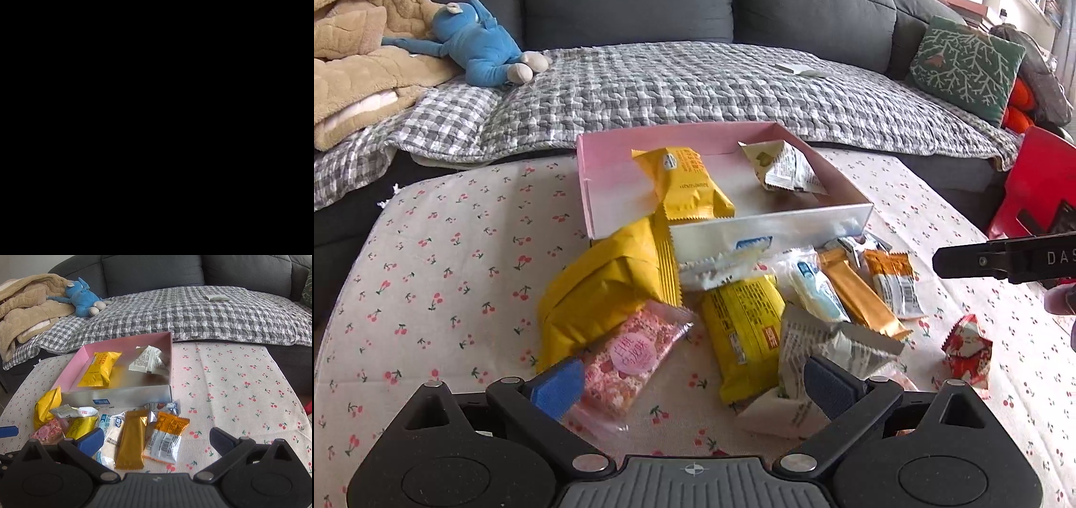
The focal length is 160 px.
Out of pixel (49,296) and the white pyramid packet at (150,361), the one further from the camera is pixel (49,296).
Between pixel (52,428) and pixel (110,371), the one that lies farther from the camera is pixel (110,371).
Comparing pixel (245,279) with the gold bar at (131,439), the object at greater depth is pixel (245,279).
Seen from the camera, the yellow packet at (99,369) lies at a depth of 31.4 cm.
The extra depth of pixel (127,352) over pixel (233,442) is 34.7 cm.
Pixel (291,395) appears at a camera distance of 24.0 cm.
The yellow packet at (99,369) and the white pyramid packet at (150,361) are 10.4 cm apart.
